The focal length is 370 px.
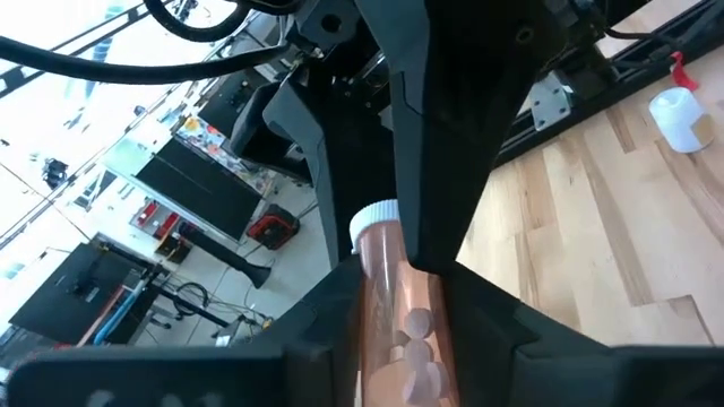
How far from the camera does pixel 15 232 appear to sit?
134.99 inches

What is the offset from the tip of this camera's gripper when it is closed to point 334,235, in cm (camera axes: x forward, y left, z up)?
(0.5, 2.0, 1.0)

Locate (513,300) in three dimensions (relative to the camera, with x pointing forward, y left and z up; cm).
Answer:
(7.5, -3.0, -1.9)

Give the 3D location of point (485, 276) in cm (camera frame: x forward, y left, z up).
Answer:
(46.4, -15.3, -8.8)

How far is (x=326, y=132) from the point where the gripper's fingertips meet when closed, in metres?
0.053

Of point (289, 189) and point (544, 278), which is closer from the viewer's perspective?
point (544, 278)

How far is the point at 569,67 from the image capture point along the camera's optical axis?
1.532ft

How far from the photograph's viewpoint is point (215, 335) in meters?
3.309

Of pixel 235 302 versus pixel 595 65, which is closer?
pixel 595 65

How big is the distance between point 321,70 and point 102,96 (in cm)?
499.1

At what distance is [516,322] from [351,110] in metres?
0.100

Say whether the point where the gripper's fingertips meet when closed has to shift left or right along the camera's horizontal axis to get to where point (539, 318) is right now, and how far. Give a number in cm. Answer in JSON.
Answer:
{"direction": "right", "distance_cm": 2.2}

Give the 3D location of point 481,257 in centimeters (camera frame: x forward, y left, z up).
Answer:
(48.8, -15.5, -6.7)

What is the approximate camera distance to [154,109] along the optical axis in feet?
14.589

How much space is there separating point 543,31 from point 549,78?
1.781ft

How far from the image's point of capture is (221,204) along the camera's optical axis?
4.663m

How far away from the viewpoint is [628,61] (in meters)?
0.460

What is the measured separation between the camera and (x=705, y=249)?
0.299 metres

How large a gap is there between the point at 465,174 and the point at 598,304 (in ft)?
1.072

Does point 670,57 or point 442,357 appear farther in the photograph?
point 670,57

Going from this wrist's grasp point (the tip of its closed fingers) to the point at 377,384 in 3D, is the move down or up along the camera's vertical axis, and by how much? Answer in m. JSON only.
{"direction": "down", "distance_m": 0.019}

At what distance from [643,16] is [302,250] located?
308.5 centimetres

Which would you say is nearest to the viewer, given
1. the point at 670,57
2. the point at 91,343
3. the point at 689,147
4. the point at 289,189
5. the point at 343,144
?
the point at 343,144

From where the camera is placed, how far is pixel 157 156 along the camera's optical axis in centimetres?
442.4

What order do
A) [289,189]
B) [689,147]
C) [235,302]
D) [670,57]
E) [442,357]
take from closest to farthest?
[442,357]
[689,147]
[670,57]
[235,302]
[289,189]

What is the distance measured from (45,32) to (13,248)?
6.699 ft

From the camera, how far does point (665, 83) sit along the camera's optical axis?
423 mm
